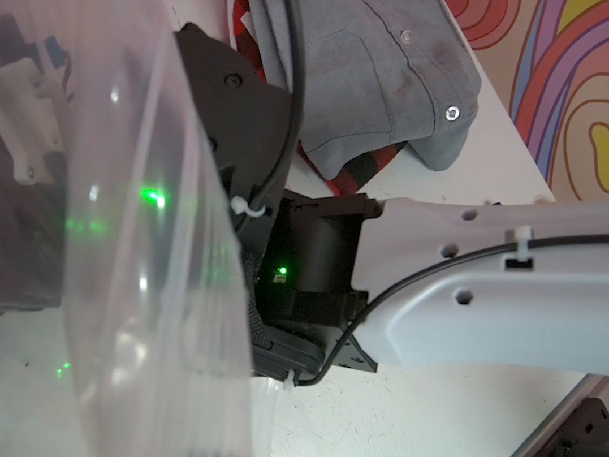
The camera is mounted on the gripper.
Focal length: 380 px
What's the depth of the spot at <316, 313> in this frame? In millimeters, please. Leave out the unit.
171
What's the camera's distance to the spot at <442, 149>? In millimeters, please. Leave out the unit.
485
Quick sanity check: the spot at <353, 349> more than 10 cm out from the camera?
yes
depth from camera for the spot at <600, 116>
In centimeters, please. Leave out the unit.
63.8
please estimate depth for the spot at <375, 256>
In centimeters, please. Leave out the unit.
17.8
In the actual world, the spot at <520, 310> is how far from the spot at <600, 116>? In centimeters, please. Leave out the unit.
60.7
